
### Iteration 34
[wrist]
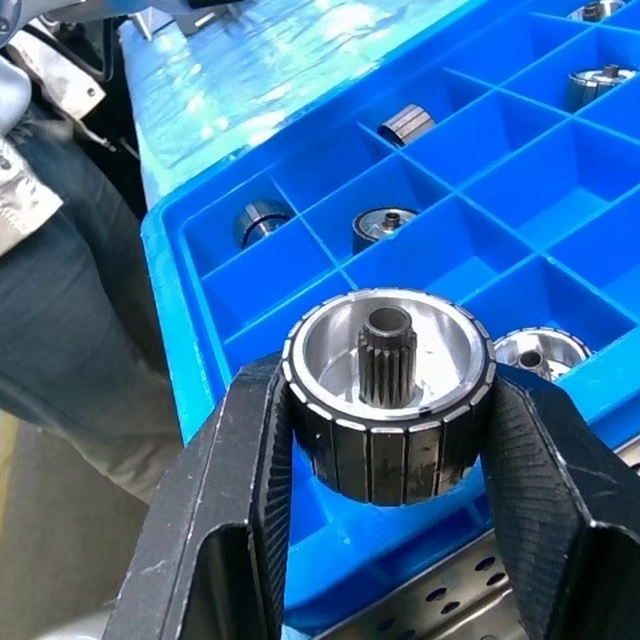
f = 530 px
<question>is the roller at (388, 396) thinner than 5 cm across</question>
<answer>yes</answer>

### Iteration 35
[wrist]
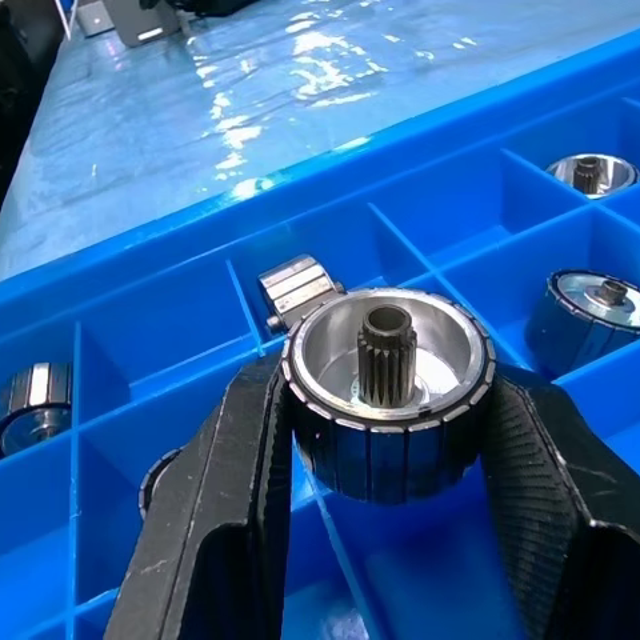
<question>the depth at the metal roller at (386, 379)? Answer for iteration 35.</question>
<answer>approx. 8.1 cm</answer>
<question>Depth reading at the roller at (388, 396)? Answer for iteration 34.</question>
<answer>approx. 8.5 cm</answer>
